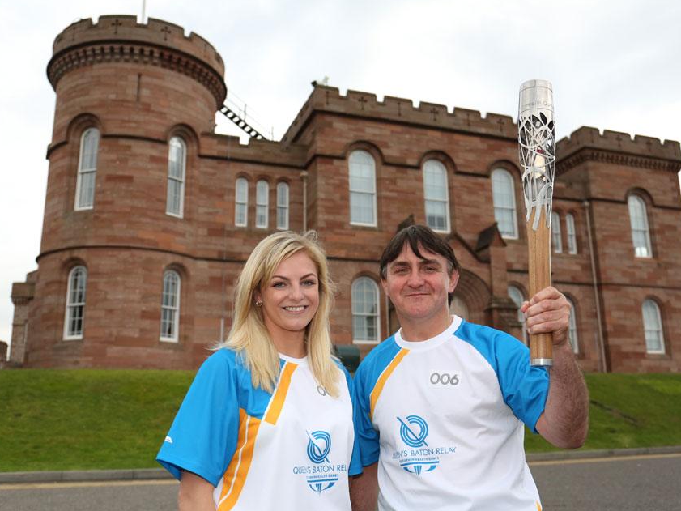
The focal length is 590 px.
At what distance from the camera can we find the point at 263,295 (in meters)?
2.63

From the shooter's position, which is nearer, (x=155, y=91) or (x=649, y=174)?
(x=155, y=91)

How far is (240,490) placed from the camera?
7.41ft

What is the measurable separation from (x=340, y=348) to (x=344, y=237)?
376 inches

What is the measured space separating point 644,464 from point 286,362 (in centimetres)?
1018

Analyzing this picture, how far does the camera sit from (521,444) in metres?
2.53

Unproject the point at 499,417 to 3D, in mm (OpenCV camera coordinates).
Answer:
(667, 681, 2469)

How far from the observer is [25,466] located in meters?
9.09

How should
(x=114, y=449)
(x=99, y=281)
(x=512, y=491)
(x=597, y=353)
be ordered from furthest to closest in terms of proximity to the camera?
(x=597, y=353) → (x=99, y=281) → (x=114, y=449) → (x=512, y=491)

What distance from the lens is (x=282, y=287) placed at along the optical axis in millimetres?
2614

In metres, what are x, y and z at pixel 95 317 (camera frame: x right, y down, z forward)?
(-7.29, 1.86, 17.89)

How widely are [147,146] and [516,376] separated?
1884 cm

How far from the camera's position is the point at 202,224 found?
794 inches

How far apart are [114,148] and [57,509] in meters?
14.4

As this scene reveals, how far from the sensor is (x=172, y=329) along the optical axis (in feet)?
62.3

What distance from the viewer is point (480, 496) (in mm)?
2306

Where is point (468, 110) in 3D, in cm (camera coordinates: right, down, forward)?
(497, -562, 2287)

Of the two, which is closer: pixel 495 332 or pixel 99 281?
pixel 495 332

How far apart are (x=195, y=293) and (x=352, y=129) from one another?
791 cm

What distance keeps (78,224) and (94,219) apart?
56 cm

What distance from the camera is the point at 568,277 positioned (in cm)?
2355

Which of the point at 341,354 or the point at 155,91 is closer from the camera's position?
the point at 341,354

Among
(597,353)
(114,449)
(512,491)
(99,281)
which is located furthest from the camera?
(597,353)
